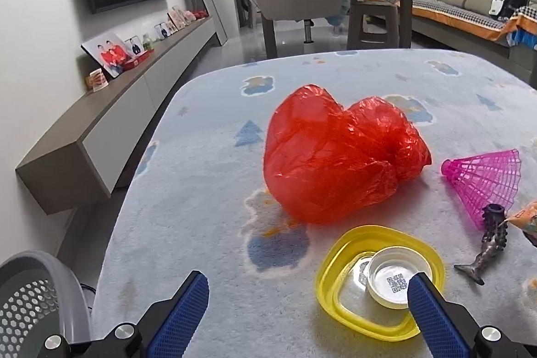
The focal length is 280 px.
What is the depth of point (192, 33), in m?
1.684
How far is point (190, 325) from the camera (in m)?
0.091
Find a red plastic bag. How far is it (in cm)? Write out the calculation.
Pixel: (332, 160)
Opposite edges: (292, 93), (374, 203)
Size in pixels = sqrt((374 - 292)**2 + (203 - 93)**2) = 137 px
Real size ~ 9.5 cm
Distance from the camera = focal length * real size / size in pixels = 280 * 9.5 / 137 = 19.4 cm
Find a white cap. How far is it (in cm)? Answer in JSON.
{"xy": [391, 269], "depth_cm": 17.2}
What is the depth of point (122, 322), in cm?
15.4
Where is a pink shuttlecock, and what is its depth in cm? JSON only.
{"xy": [485, 179], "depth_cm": 21.6}
